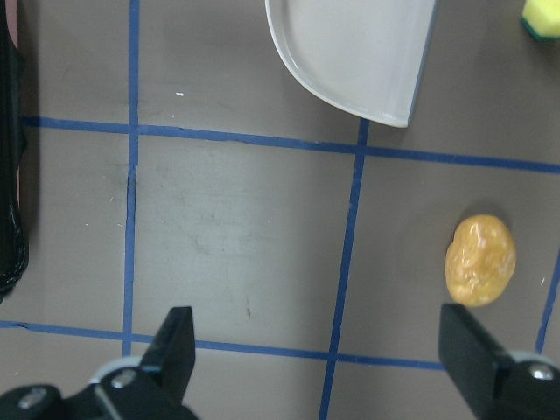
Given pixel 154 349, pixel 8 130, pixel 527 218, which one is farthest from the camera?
pixel 527 218

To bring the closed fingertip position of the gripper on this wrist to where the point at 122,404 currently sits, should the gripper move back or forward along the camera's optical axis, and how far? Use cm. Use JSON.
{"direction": "back", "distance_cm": 7.3}

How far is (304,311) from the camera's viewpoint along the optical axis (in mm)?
468

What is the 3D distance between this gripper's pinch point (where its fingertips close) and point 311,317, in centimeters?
32.2

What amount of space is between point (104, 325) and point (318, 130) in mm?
329

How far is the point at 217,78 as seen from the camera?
41.8cm

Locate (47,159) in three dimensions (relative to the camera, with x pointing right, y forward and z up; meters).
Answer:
(-0.254, 0.433, 0.052)

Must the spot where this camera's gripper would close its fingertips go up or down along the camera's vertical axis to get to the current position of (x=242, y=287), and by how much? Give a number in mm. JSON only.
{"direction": "down", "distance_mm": 50}

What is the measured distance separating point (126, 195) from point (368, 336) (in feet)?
1.033

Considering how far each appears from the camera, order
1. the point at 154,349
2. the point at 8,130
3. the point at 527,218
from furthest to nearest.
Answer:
the point at 527,218 → the point at 8,130 → the point at 154,349

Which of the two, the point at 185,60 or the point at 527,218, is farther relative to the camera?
the point at 527,218

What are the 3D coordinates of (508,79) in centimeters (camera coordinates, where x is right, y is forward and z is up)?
(22.7, 41.8, 13.3)

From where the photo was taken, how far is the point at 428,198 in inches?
17.39

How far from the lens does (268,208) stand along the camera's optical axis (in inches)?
17.47

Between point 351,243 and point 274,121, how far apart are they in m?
0.157

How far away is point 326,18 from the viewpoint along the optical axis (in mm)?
403

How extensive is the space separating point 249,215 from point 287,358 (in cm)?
17.6

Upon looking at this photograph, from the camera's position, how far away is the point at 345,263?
1.497 ft

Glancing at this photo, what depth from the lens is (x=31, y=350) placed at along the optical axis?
1.563 ft

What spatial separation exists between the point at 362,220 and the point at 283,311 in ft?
0.449

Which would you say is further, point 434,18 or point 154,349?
point 434,18

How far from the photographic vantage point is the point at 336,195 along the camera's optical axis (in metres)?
0.441

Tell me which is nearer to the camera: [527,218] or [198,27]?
[198,27]

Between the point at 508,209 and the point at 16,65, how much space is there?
529 mm

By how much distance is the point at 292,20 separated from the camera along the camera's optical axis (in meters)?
0.405

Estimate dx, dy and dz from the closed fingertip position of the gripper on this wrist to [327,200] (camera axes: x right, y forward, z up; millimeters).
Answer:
(32, 283, 47)

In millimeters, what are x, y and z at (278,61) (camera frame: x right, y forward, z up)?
(-8, 414, 149)
